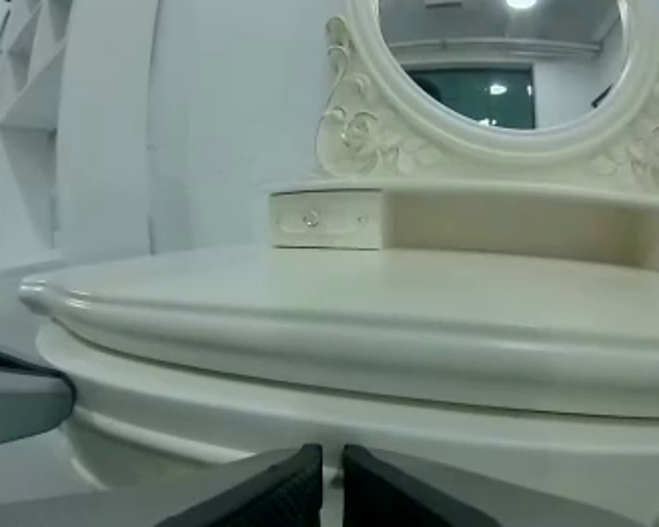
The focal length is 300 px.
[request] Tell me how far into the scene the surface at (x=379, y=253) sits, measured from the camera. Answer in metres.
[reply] The camera is 0.362 m from the surface at (x=379, y=253).
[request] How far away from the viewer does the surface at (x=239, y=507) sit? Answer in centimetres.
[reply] About 5.8 cm from the camera.
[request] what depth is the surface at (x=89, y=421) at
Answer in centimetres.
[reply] The camera is 12.4 cm from the surface at (x=89, y=421).
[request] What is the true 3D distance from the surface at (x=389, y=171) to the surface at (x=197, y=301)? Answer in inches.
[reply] Estimated: 16.7 in.
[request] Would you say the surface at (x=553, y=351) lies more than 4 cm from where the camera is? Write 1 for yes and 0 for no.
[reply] 1
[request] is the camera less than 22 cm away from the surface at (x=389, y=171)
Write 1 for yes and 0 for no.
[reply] 0
